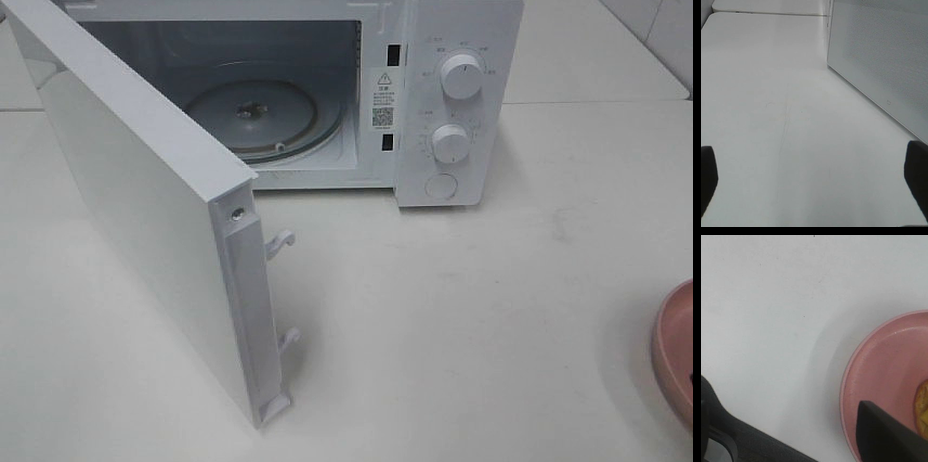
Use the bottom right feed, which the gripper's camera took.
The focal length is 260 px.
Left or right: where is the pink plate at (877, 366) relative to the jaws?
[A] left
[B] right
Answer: [B]
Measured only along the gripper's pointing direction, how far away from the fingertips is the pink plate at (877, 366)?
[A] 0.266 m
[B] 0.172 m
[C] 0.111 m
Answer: [B]
